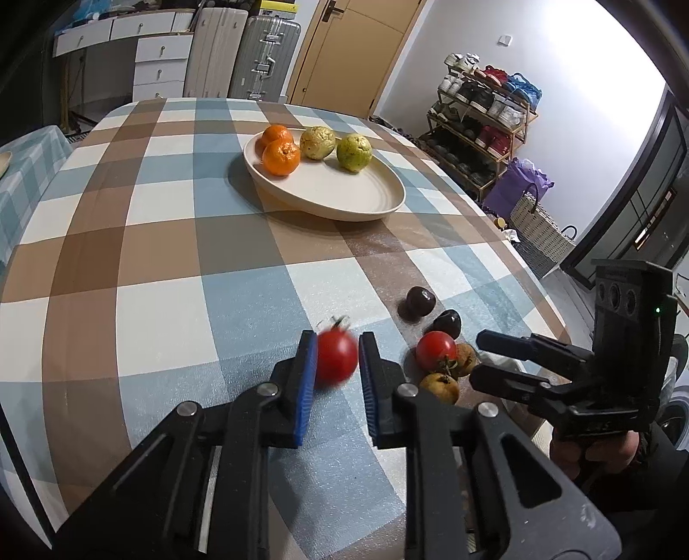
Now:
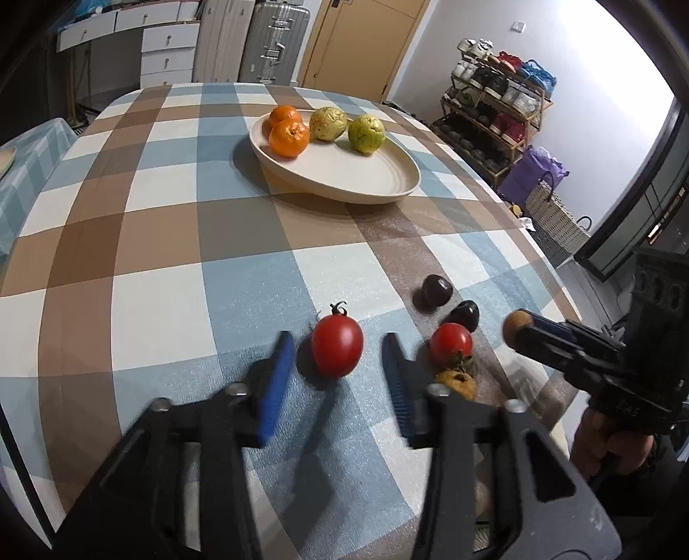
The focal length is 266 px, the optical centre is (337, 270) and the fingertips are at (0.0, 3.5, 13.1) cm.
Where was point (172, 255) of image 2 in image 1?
[173, 267]
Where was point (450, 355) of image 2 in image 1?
[436, 360]
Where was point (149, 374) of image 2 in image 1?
[156, 379]
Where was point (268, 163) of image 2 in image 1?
[262, 181]
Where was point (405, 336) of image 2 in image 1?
[392, 344]
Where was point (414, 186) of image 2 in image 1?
[400, 203]
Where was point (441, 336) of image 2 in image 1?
[426, 343]
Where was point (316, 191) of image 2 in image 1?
[306, 209]
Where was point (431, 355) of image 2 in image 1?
[417, 361]
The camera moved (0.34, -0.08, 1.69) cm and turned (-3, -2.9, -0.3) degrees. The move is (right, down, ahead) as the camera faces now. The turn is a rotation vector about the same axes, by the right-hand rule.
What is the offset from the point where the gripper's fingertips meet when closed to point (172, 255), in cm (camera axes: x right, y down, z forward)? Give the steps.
In image 1: (173, 267)
Lens distortion: large, but it has little effect on this depth
Corrected for the turn = (173, 267) rotated by (3, 2.9, 0.3) degrees = (191, 253)
Disparity in x = 191 - 172 = 19 px
Pixels from centre = 191 - 337 = -146 px
Depth = (focal length × move right - pixels from centre × move ahead) / disparity = (266 × 0.34 - (-146) × 1.69) / 19 = (90.44 - (-246.74)) / 19 = 337.18 / 19 = 17.7 cm
Right of the camera ≈ -12.9 cm
Down from the camera ≈ -1.2 cm
From the fingertips = (right, down, depth) - fingertips = (-12.9, -1.2, 17.7) - (0.0, 3.5, 13.1) = (-12.9, -4.7, 4.6) cm
Between the fingers? no
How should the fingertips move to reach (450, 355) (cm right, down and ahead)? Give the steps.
In image 1: (436, 360)
Lens distortion: too large to triangulate
Depth ≈ 16.9 cm
Right of the camera ≈ 8.0 cm
Down from the camera ≈ 6.0 cm
From the fingertips = (right, down, depth) - fingertips = (8.0, 6.0, 16.9) - (0.0, 3.5, 13.1) = (8.0, 2.5, 3.8) cm
Between the fingers? no
